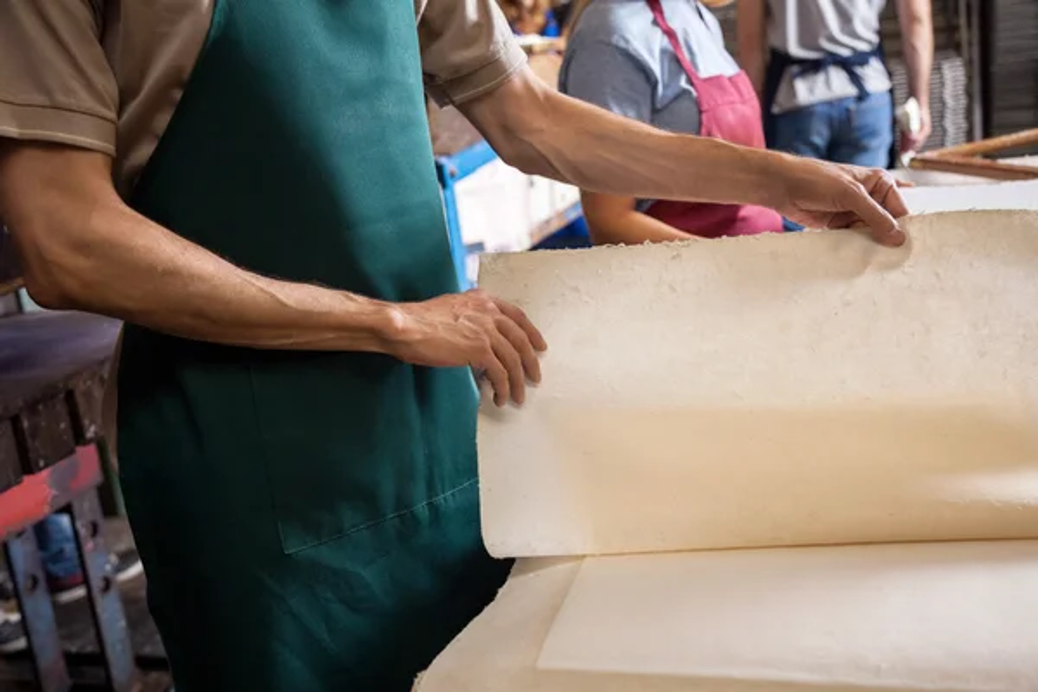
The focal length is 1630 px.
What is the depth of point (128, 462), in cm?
193.4
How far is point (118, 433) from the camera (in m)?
1.940
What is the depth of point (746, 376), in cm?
179.0
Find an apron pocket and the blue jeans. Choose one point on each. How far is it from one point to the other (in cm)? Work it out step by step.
Apron pocket: at (350, 442), depth ≈ 189.4 cm
Blue jeans: at (839, 132), depth ≈ 409.3 cm
Difference across the image ≈ 119.7 cm
Depth difference = 409.3 - 189.4 = 219.9 cm
Straight-line distance = √(difference across the image² + depth difference²) = √(119.7² + 219.9²) = 250.4 cm
